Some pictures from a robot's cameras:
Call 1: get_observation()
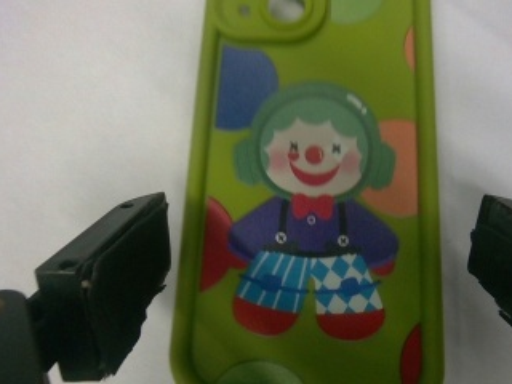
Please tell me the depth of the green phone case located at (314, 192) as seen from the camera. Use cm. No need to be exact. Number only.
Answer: 10
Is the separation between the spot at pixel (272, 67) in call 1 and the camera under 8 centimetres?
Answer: No
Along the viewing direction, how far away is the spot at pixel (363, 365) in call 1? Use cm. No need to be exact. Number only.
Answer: 9
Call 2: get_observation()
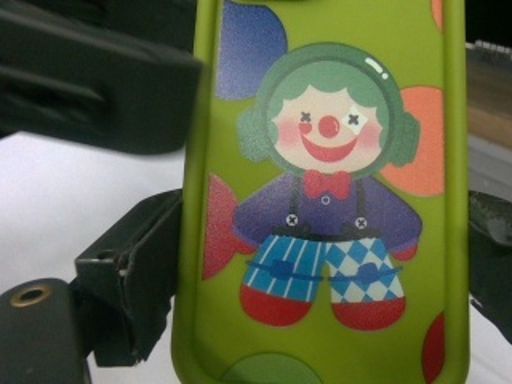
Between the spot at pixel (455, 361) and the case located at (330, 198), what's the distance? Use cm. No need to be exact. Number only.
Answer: 5
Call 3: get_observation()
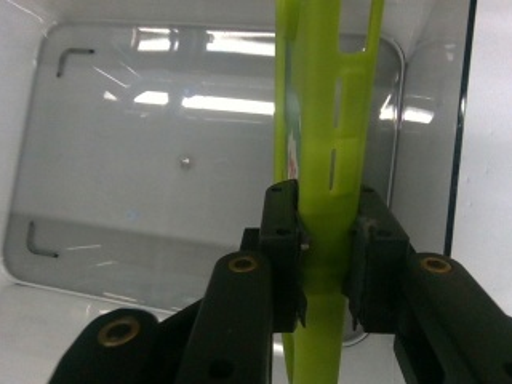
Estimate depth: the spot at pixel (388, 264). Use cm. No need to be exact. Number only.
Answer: 7
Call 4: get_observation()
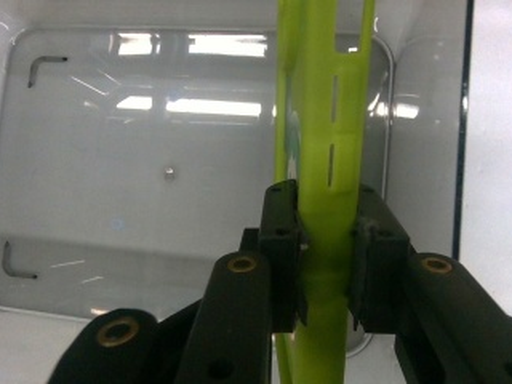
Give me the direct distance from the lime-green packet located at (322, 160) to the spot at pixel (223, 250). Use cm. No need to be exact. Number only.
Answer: 12
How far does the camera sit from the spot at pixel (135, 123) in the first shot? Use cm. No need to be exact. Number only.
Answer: 13
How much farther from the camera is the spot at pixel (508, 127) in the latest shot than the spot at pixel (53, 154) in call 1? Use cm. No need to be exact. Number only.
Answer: 3
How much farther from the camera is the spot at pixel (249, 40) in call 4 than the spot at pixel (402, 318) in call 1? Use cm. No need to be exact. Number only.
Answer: 9
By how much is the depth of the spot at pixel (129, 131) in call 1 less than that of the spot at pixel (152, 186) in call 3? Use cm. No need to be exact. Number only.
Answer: 8
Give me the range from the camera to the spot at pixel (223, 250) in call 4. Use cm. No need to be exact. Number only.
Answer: 18
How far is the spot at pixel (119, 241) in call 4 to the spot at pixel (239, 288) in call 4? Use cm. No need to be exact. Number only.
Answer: 15
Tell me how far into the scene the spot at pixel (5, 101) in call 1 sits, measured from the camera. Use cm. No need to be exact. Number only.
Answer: 13
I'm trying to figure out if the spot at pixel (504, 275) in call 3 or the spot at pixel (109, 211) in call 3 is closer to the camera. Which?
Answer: spot at pixel (504, 275) in call 3
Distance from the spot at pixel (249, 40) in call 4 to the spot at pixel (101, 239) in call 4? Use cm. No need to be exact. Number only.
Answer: 13
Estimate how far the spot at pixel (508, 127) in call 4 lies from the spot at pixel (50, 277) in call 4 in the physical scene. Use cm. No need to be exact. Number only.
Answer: 25
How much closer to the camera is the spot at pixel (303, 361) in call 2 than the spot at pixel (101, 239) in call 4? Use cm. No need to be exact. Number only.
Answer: 12
